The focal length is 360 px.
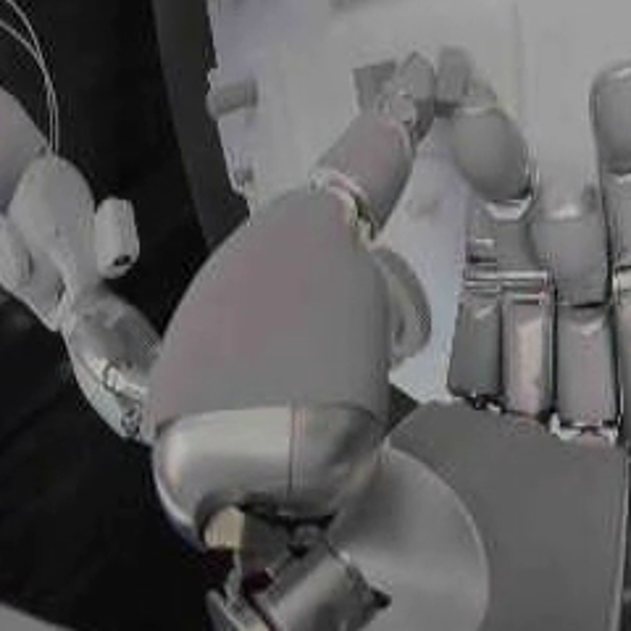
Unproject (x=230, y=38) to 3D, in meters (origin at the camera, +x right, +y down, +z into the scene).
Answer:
(-0.088, -0.186, 0.278)

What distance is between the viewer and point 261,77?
23.8 cm

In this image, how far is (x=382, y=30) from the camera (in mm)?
139

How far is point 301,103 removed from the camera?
0.215 metres

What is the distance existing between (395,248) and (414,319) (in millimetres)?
35

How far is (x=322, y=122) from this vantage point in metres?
0.203

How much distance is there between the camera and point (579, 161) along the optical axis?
95 millimetres

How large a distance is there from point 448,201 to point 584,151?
6.8 centimetres

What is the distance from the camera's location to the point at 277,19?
20.7 centimetres

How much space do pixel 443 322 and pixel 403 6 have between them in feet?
0.457

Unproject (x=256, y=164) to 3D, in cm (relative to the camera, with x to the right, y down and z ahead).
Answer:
(-5.4, -10.0, 30.0)

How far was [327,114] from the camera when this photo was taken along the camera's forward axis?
0.642ft

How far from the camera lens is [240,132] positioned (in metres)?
0.302

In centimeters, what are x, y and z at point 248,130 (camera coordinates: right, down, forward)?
(-6.2, -12.0, 28.9)

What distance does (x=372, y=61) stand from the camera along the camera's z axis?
149 mm

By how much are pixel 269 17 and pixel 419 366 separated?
0.733 ft
